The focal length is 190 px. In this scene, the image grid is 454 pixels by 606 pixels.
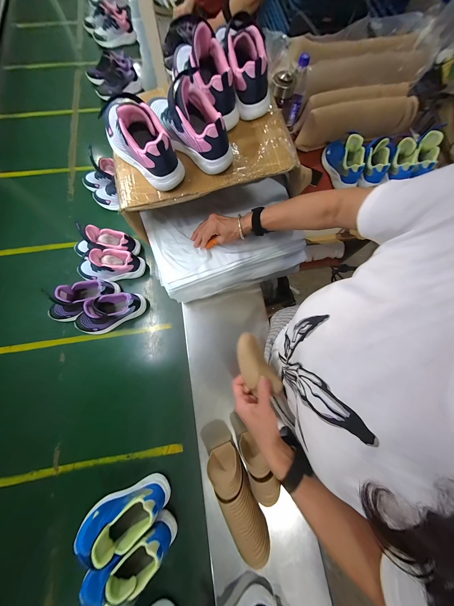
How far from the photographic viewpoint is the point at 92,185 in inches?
28.26

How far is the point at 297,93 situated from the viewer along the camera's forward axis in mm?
657

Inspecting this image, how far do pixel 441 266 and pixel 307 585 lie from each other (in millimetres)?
910

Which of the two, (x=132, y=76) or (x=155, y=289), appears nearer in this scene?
(x=155, y=289)

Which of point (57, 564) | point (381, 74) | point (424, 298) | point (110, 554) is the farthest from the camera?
point (381, 74)

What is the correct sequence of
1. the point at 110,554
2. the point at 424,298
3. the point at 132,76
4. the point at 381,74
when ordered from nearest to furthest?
the point at 424,298 < the point at 110,554 < the point at 381,74 < the point at 132,76

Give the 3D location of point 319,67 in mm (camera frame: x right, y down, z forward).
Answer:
(320, -818, 662)

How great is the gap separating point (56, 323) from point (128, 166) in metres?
0.535

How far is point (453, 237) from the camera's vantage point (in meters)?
0.154

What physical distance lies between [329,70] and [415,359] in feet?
3.424

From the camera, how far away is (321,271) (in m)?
1.357

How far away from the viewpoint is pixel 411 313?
163 mm

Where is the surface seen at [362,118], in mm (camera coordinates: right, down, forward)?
(523, -711, 738)

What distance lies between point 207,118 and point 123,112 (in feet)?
0.476

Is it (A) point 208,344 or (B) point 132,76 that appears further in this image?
(B) point 132,76

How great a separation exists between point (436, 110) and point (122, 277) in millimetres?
2051

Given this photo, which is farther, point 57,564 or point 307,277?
point 307,277

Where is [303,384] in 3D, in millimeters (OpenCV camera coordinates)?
(99, 105, 246)

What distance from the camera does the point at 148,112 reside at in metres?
0.326

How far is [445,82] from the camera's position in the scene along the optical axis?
1.033m

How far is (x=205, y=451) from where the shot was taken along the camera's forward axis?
0.512 meters

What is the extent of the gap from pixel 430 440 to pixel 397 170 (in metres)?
0.880

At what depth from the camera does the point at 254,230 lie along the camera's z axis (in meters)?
0.446
